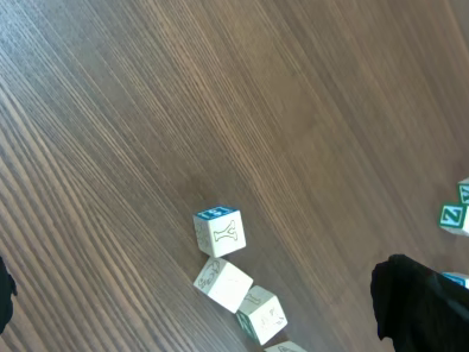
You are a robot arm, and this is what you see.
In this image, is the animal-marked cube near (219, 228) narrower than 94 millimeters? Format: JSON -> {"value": true}
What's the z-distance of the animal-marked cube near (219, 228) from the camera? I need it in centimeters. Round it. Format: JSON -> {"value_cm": 30}
